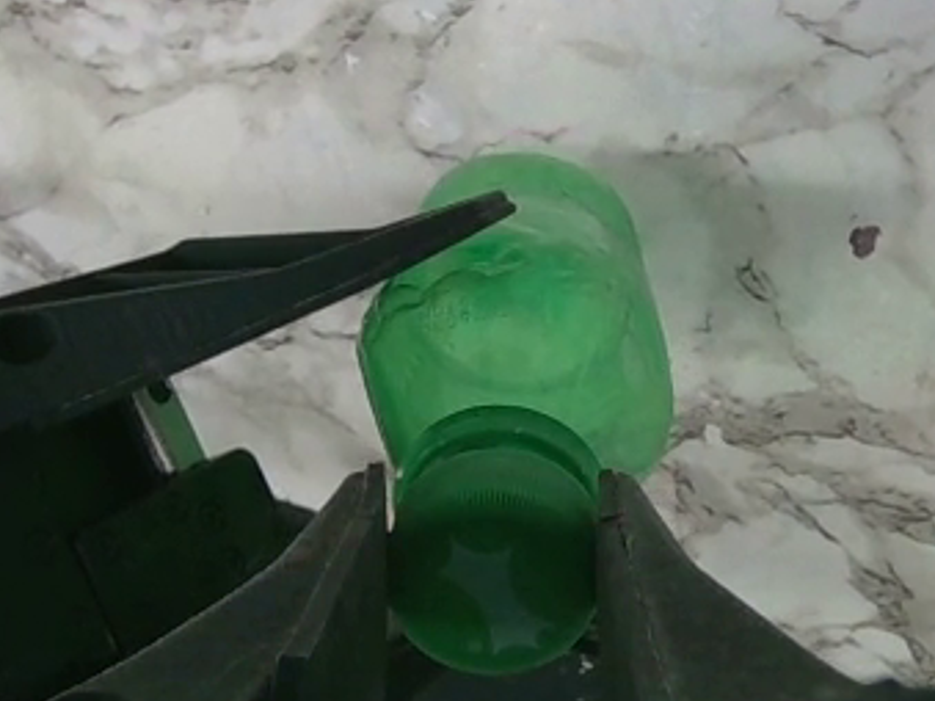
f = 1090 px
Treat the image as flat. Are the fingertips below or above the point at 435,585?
Above
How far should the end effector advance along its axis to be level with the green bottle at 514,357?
About 3.7 centimetres
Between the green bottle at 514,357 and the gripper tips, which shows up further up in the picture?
The green bottle at 514,357
